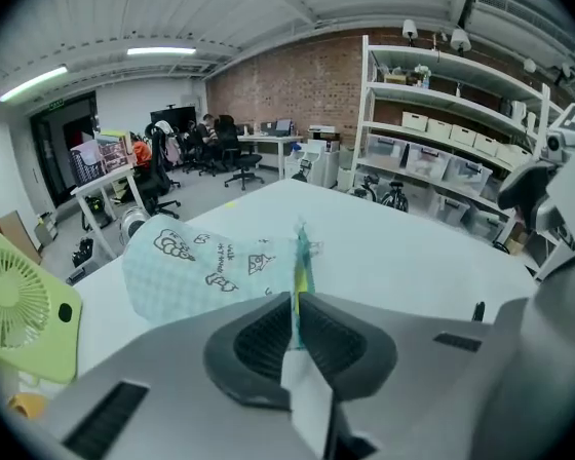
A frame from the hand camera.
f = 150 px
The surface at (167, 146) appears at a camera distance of 204.8 centimeters.
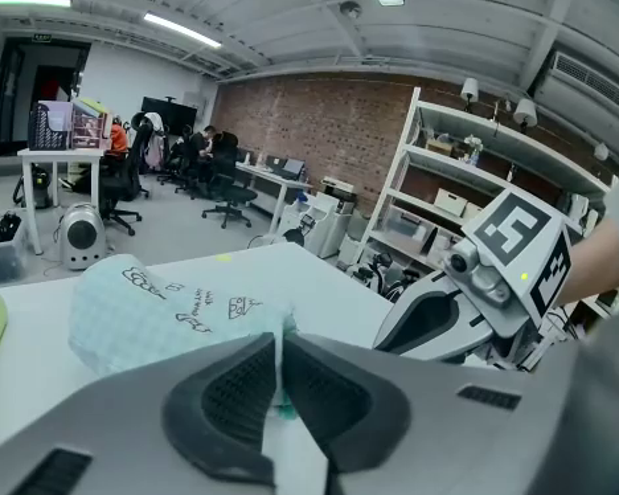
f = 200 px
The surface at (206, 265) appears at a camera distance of 29.9 centimeters.
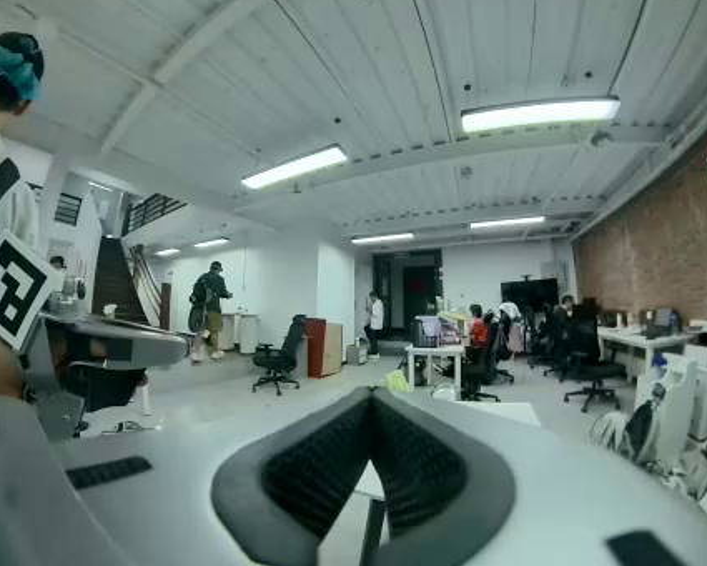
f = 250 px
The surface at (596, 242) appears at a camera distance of 323.3 centimeters.
